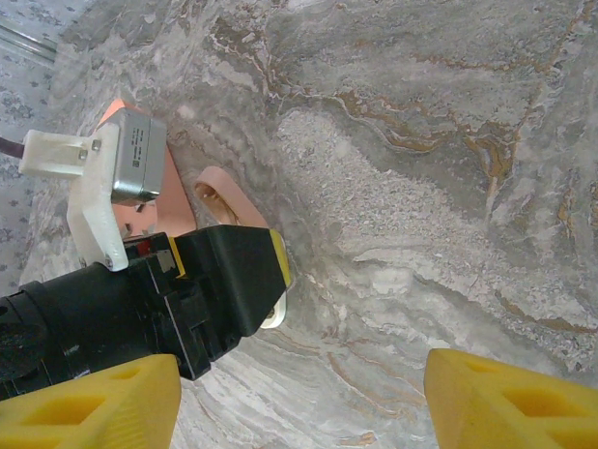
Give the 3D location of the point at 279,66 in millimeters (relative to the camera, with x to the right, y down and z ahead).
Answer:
(-16, -127, 302)

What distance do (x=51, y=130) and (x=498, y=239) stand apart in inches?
27.88

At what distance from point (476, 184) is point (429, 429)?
0.13 m

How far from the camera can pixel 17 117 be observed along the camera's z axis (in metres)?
0.69

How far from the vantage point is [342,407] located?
0.727 feet

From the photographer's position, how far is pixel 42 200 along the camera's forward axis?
60.9 cm

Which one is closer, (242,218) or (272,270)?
(272,270)

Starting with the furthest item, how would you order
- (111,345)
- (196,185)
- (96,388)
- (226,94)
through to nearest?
1. (226,94)
2. (196,185)
3. (111,345)
4. (96,388)

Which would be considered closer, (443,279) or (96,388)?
(96,388)

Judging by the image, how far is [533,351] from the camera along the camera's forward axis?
16.8cm

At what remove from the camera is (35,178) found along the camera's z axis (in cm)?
70.1

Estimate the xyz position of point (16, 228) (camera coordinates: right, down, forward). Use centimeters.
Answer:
(-50.9, 0.8, 67.2)

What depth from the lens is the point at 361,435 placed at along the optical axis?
0.694 feet

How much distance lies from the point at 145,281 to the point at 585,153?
204mm

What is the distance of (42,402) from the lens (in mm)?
68

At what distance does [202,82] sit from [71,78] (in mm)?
383

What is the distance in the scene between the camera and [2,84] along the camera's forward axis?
0.67 m

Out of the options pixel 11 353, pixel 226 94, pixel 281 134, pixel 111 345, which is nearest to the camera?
pixel 11 353

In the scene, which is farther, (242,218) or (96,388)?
(242,218)

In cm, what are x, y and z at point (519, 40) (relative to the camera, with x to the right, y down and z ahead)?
(11.3, -9.4, 19.2)

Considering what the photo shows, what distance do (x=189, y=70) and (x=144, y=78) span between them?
96 millimetres

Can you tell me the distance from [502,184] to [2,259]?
0.78m

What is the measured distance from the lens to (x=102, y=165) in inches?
6.68
